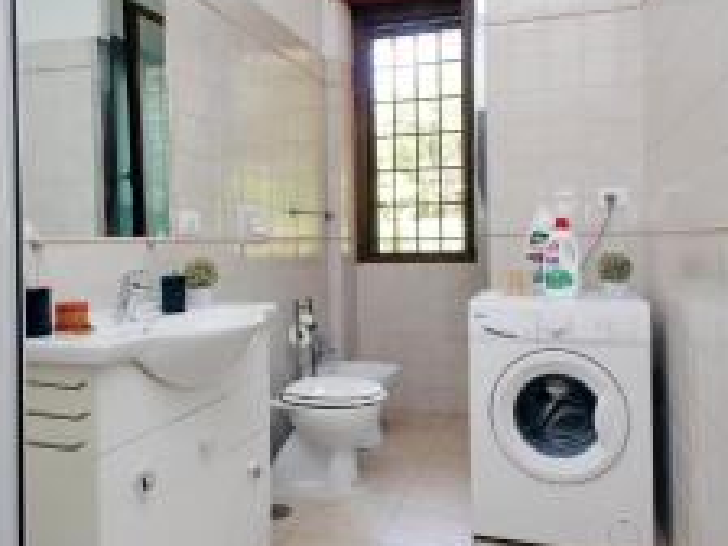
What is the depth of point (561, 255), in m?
2.320
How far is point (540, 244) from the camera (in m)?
2.400
